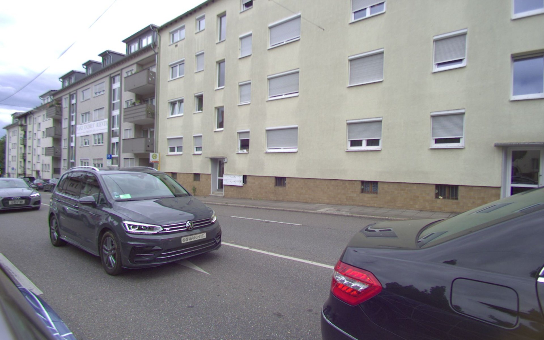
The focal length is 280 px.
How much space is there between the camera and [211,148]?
19202mm

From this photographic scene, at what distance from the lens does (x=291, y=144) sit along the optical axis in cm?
1525

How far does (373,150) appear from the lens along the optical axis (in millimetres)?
12356

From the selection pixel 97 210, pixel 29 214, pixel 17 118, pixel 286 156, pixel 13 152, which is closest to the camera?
pixel 97 210

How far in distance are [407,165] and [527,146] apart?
12.1 ft

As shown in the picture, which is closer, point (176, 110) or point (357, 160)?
point (357, 160)

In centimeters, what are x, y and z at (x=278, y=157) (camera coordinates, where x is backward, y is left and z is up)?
(-1561, -58, 62)

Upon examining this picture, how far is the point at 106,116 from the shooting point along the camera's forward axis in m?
30.4

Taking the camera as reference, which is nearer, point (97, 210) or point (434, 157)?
point (97, 210)

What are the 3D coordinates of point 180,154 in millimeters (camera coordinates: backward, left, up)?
(-21762, 6712, 1096)

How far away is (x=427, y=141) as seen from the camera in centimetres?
1104

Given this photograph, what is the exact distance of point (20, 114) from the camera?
196ft

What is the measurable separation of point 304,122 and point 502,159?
8120 millimetres

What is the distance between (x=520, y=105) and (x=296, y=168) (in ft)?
29.6

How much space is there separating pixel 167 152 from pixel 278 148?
1120cm

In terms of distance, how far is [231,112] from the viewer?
1805 centimetres

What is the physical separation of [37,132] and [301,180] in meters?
53.9

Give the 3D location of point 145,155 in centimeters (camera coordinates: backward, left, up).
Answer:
(-2498, 1083, 117)

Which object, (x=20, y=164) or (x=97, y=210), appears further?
(x=20, y=164)

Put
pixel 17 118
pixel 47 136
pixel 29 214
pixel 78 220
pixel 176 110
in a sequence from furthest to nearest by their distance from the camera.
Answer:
pixel 17 118, pixel 47 136, pixel 176 110, pixel 29 214, pixel 78 220

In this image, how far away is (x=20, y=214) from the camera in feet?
36.6

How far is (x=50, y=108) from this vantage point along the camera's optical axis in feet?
133

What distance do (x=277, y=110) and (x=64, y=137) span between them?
37.1 m
